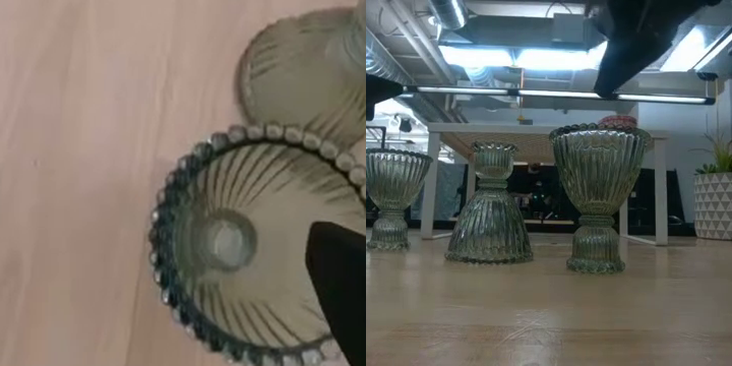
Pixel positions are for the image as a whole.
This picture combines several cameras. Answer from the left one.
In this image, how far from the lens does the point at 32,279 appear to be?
218 millimetres

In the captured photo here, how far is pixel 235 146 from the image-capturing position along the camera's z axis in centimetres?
15.1

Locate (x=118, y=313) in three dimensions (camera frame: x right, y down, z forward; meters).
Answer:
(-0.029, 0.058, 0.224)

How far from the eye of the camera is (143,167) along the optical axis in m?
0.23

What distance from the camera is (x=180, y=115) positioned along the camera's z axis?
23.9cm

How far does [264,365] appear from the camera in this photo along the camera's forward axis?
0.14 metres

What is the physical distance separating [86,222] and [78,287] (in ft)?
0.10

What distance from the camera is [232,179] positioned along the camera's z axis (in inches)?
6.31

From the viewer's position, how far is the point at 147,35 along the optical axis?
0.788ft

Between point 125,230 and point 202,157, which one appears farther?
point 125,230

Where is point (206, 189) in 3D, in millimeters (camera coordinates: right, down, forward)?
(7, 2, 158)

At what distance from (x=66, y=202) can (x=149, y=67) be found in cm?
7.5

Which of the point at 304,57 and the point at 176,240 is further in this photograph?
the point at 304,57

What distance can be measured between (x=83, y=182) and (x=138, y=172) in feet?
0.09

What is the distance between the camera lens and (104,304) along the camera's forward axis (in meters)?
0.22

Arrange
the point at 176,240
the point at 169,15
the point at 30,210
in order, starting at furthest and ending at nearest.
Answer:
1. the point at 169,15
2. the point at 30,210
3. the point at 176,240

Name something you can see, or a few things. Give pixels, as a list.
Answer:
- olive glass holder (269, 245)

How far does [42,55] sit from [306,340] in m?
0.17
